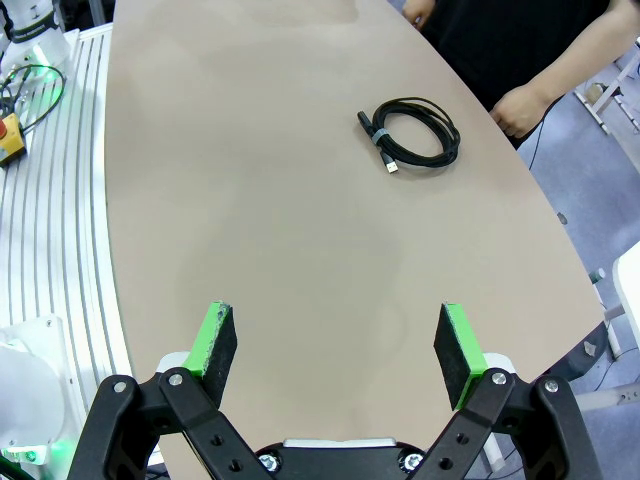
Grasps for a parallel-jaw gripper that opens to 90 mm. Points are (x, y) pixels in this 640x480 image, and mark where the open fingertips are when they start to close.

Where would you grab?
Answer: [[369, 111], [390, 131]]

